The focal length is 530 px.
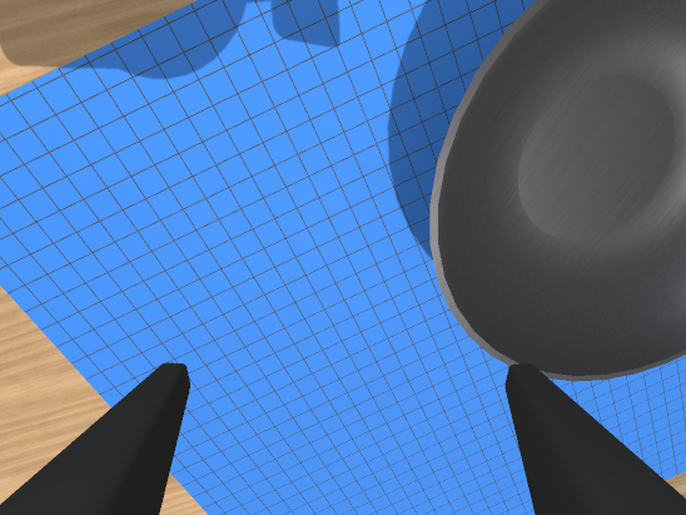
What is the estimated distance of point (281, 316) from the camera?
244 mm

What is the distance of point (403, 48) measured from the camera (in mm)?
201

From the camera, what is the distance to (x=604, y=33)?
0.204m

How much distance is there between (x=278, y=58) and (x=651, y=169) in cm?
17.2

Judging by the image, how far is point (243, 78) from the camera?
19.6 centimetres

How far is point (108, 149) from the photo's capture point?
199 millimetres

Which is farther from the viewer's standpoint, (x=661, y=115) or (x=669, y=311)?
(x=669, y=311)

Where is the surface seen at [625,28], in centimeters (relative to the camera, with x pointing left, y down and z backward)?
(-10.9, -8.8, -20.4)

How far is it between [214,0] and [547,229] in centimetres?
16.9

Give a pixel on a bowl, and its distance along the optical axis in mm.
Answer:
(604, 171), 235 mm

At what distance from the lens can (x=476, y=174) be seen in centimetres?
21.8

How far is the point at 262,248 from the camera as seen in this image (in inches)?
8.96

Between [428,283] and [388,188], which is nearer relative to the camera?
[388,188]

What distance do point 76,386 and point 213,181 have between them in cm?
11.7

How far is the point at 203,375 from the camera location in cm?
25.1

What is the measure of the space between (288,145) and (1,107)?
0.101 m

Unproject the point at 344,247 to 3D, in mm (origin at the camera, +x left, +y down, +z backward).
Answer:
(-1, -4, -234)

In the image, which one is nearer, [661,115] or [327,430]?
[661,115]
